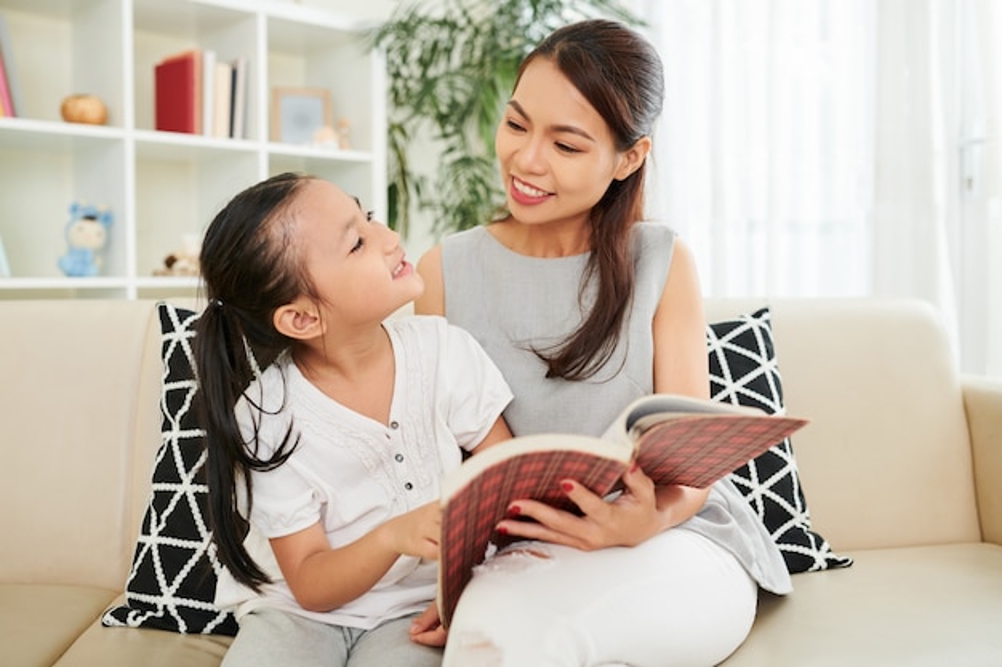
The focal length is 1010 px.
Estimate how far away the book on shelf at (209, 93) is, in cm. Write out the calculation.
Opposite edges: (209, 50), (207, 136)
True size ~ 26.6 cm
Apparent size = sqrt((209 - 207)**2 + (136 - 50)**2) = 86 px
Depth = focal length * true size / apparent size = 1010 * 26.6 / 86 = 312.4 cm
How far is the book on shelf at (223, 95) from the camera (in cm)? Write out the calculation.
Opposite edges: (223, 62), (221, 137)
True size ~ 23.7 cm
Apparent size = sqrt((223 - 221)**2 + (137 - 62)**2) = 75 px
Depth = focal length * true size / apparent size = 1010 * 23.7 / 75 = 319.2 cm
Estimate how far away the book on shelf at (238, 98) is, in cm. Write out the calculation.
Opposite edges: (240, 58), (238, 138)
True size ~ 25.4 cm
Apparent size = sqrt((240 - 238)**2 + (138 - 58)**2) = 80 px
Depth = focal length * true size / apparent size = 1010 * 25.4 / 80 = 320.7 cm
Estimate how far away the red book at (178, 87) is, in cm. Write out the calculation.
Opposite edges: (184, 52), (183, 133)
True size ~ 25.0 cm
Apparent size = sqrt((184 - 183)**2 + (133 - 52)**2) = 81 px
Depth = focal length * true size / apparent size = 1010 * 25.0 / 81 = 311.7 cm
